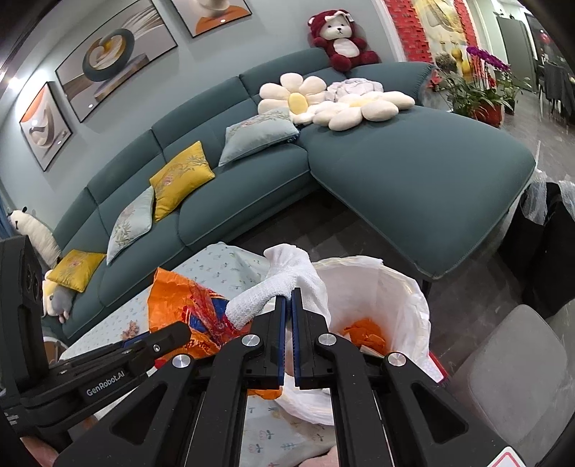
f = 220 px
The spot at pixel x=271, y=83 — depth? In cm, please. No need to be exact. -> 125 cm
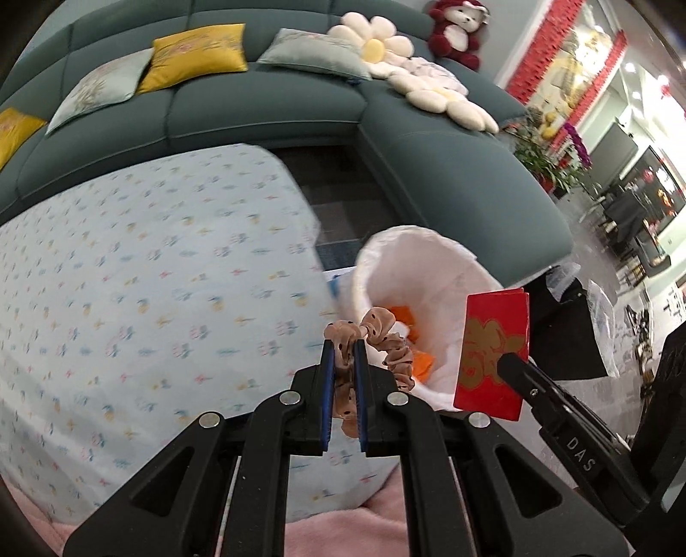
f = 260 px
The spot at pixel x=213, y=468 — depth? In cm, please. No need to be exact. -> 5 cm
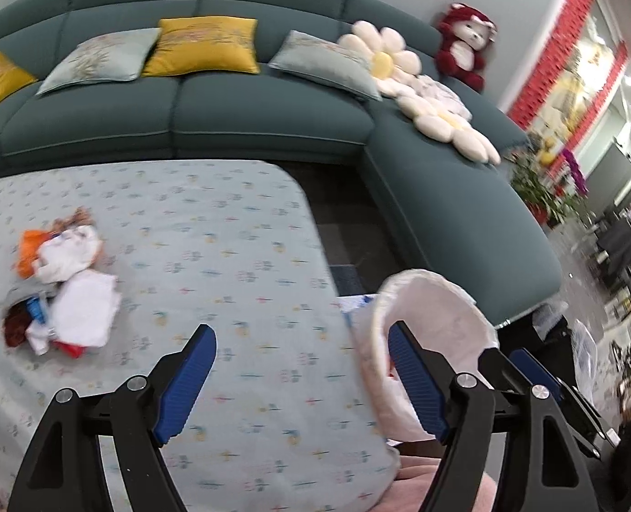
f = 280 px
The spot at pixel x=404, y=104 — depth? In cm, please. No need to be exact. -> 99 cm
